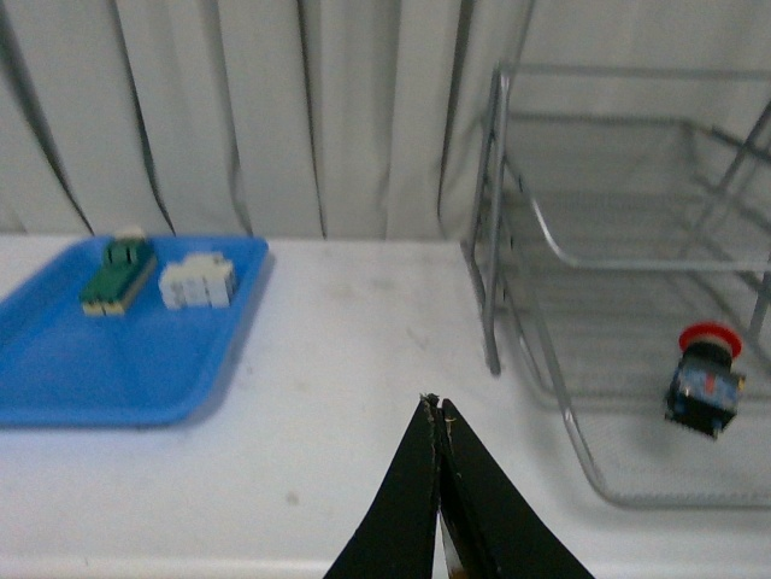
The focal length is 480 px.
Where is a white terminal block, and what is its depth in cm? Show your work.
Location: (198, 279)
Edge pixels: (159, 282), (235, 278)
Apparent size = sqrt((235 - 159)^2 + (282 - 278)^2) = 76 px
Actual size: about 8.2 cm
Depth = focal length * actual size / apparent size = 480 * 8.2 / 76 = 51.8 cm
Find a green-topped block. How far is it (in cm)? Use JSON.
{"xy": [117, 274], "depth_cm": 55.9}
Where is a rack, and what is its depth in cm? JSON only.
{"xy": [492, 241], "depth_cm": 47.8}
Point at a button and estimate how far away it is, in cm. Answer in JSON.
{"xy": [706, 382], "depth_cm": 29.9}
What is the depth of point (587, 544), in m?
0.336
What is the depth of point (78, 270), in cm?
61.7
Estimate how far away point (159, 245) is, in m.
0.646
